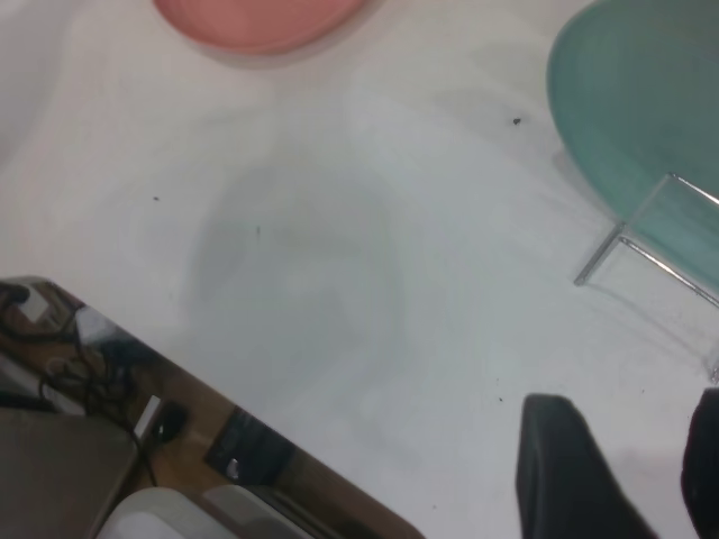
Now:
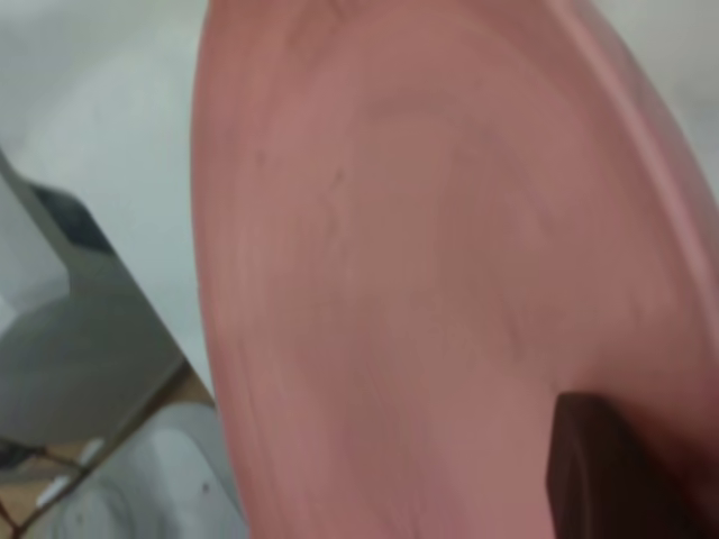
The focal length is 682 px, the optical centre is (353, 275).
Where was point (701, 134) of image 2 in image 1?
[440, 114]
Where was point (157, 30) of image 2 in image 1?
[75, 149]
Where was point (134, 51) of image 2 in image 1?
[60, 166]
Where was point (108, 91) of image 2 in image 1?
[46, 199]
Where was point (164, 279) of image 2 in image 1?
[127, 308]
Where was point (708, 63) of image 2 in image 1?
[432, 77]
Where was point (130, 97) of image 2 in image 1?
[66, 197]
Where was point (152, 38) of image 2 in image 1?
[72, 155]
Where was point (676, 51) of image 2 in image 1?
[414, 75]
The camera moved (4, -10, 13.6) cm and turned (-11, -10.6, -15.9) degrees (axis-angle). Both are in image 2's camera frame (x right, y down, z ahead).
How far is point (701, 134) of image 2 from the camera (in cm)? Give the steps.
Same point in image 1: (440, 114)
Lens distortion: small
Without the rotation = (440, 114) rotated by (11, 10.6, 15.9) degrees = (648, 10)
Parallax in y = 10 - 134 = -124 px
Pixels from centre = 10 - 275 = -265 px
Depth = (focal length * move down - pixels from centre * move ahead) / parallax = (682 * (-10) - (-265) * 13.6) / (-124) = (-6820 - (-3604)) / (-124) = -3216 / (-124) = 25.9 cm
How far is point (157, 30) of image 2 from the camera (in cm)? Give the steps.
Same point in image 1: (75, 149)
Lens distortion: small
Without the rotation = (75, 149) rotated by (11, 10.6, 15.9) degrees = (262, -38)
Parallax in x = 262 - 157 = 105 px
Pixels from centre = 262 - 353 = -91 px
Depth = (focal length * move right - pixels from centre * move ahead) / parallax = (682 * 4 - (-91) * 13.6) / 105 = (2728 - (-1237.6)) / 105 = 3965.6 / 105 = 37.8 cm
